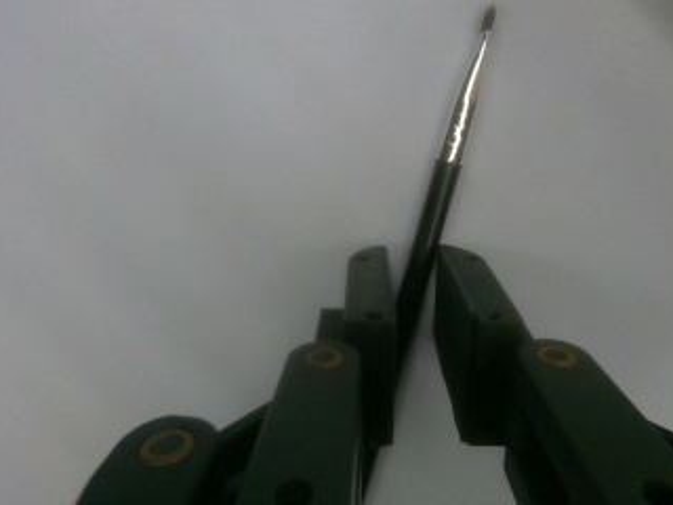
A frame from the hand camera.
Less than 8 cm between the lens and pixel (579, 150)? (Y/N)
N.
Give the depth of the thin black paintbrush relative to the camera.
11.0 cm.
